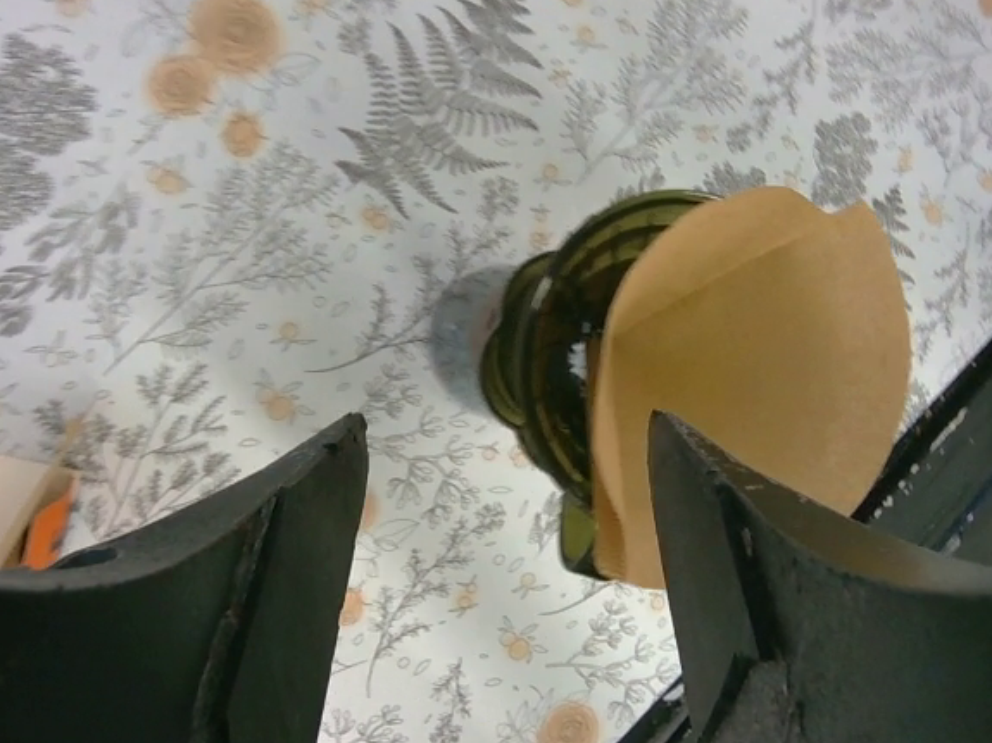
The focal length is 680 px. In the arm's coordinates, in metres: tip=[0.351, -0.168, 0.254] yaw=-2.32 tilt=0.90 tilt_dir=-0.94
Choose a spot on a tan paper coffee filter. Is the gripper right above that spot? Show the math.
Tan paper coffee filter: pixel (754, 326)
Where the gripper would land: (409, 382)
Error right in the image ≈ 0.074 m
Error up in the image ≈ 0.024 m
Image right, in the arm's axes = (cos(yaw), sin(yaw)) = (cos(-2.32), sin(-2.32)) = (-0.681, -0.732)
Image up, in the arm's axes = (-sin(yaw), cos(yaw)) = (0.732, -0.681)
Move = error right × image right + error up × image up = 0.074 × (-0.681, -0.732) + 0.024 × (0.732, -0.681) = (-0.033, -0.071) m
Target = tip + move = (0.351, -0.168) + (-0.033, -0.071) = (0.318, -0.239) m
Distance to move = √((-0.033)² + (-0.071)²) = 0.078 m
Lined up (within 0.02 m)? 0.078 ≥ 0.02, so no
